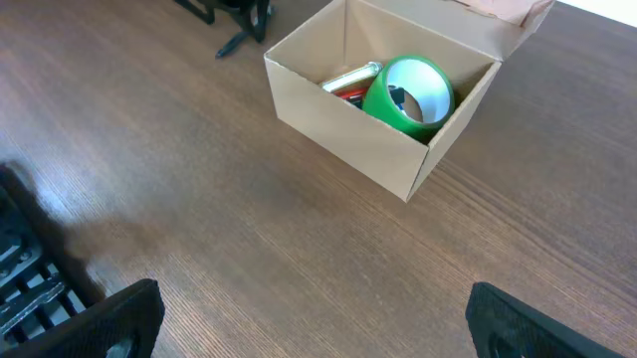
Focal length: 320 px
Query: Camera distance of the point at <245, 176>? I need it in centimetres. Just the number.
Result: 37.3
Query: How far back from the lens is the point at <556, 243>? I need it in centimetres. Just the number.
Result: 32.0
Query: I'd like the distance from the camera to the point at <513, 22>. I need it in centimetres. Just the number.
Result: 39.0
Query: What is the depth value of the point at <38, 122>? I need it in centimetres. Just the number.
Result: 42.6
